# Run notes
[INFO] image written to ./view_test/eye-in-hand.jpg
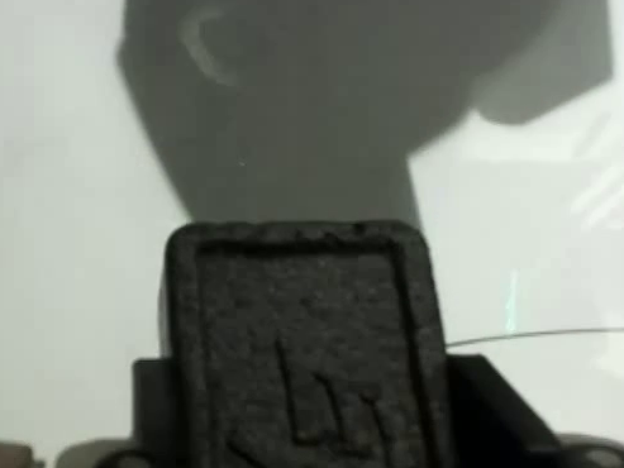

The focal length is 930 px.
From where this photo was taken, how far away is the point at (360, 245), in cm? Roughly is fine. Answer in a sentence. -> The photo places the point at (360, 245) at a depth of 18 cm.
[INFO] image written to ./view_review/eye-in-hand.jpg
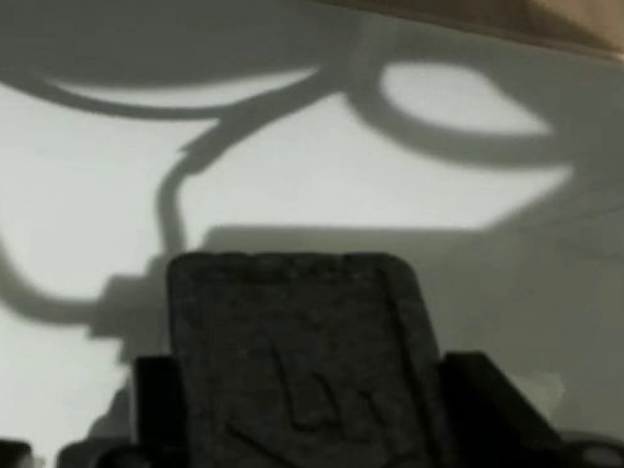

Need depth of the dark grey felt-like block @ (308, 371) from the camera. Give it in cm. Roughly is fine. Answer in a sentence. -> The dark grey felt-like block @ (308, 371) appears at a camera distance of 16 cm.
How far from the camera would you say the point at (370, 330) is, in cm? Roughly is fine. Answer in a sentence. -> The distance between the lens and the point at (370, 330) is 17 cm.
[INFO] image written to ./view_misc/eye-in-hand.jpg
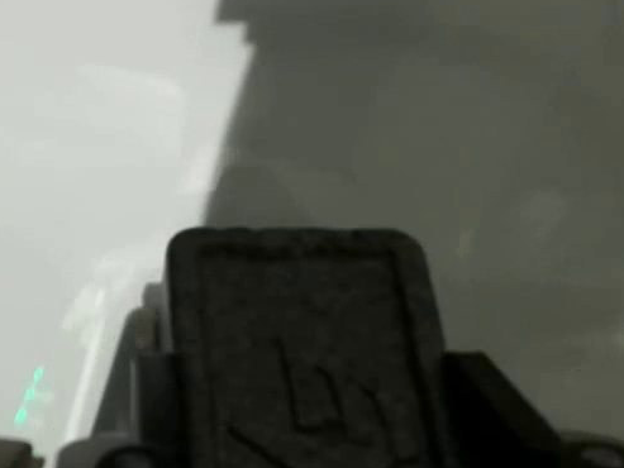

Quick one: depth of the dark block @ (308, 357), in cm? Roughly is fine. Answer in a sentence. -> The estimated depth of the dark block @ (308, 357) from the camera is 16 cm.
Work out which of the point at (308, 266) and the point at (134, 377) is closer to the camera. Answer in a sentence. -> Measured from the camera, the closer of the point at (308, 266) and the point at (134, 377) is the point at (134, 377).
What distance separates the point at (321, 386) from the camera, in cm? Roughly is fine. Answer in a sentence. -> The range from the camera to the point at (321, 386) is 16 cm.
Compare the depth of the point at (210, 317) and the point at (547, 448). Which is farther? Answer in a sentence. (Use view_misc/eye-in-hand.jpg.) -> Between the point at (210, 317) and the point at (547, 448), the more distant from the lens is the point at (210, 317).
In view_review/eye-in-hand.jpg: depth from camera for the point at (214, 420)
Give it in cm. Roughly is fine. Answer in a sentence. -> From the lens, the point at (214, 420) is about 15 cm away.
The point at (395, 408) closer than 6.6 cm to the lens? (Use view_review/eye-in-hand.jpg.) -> nope
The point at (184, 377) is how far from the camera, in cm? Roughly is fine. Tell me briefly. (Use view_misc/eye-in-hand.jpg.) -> The point at (184, 377) sits 15 cm from the camera.
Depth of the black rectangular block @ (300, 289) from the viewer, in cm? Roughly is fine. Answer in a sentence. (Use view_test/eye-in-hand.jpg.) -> The photo places the black rectangular block @ (300, 289) at a depth of 17 cm.
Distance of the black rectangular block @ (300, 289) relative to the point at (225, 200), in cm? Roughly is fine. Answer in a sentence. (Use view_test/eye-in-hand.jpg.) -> Measured point to point, the point at (225, 200) and the black rectangular block @ (300, 289) are 18 cm apart.
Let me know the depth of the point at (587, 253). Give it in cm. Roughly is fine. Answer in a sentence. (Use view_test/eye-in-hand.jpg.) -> The point at (587, 253) appears at a camera distance of 36 cm.
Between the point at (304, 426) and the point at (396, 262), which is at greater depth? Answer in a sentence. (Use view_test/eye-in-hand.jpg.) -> In terms of distance to the camera, between the point at (304, 426) and the point at (396, 262) the larger belongs to the point at (396, 262).
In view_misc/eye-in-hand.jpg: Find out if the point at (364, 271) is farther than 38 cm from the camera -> nope
